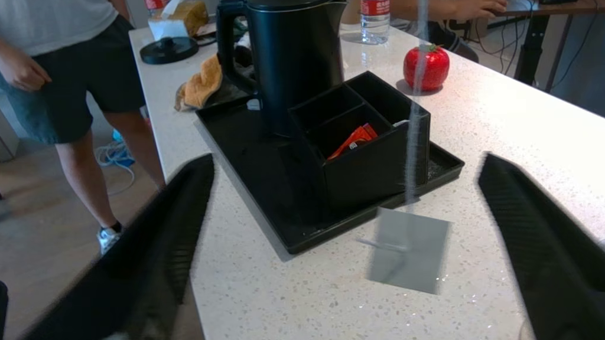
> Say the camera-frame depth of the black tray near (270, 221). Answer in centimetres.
About 42.6 cm.
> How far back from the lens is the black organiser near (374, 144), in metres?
The black organiser near (374, 144) sits about 0.381 m away.
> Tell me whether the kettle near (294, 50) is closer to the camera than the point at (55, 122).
Yes
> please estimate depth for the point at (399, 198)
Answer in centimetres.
42.5 cm, roughly.
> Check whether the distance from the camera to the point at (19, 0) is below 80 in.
Yes
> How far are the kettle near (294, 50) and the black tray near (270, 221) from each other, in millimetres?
Close to 226 mm.
